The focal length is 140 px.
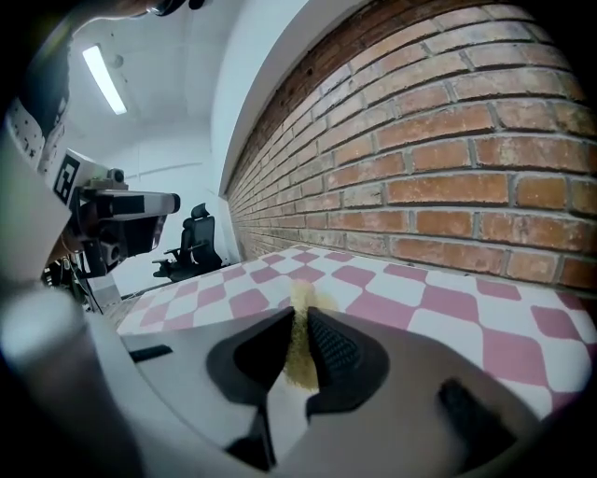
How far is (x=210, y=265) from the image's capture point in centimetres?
153.1

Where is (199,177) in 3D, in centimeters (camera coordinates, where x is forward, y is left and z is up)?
(214.3, 188.5, 115.8)

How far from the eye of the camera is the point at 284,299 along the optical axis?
23.6cm

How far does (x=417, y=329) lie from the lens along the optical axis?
0.119 meters

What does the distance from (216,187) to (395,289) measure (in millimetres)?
2524

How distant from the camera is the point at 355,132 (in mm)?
279

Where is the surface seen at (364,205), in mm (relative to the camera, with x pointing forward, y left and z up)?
(324, -155, 85)

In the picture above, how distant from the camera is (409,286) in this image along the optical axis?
19.7 cm

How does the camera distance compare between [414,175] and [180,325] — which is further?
[414,175]

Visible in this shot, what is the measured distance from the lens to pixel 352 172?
324 millimetres

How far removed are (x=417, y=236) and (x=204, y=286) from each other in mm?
511

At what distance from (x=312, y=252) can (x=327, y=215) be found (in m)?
0.134

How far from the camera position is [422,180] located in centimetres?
20.3

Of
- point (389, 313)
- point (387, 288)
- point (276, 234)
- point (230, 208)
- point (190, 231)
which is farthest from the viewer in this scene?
point (230, 208)

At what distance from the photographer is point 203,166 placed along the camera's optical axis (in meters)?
2.163

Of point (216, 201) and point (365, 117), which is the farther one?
point (216, 201)

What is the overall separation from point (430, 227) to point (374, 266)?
0.464 ft
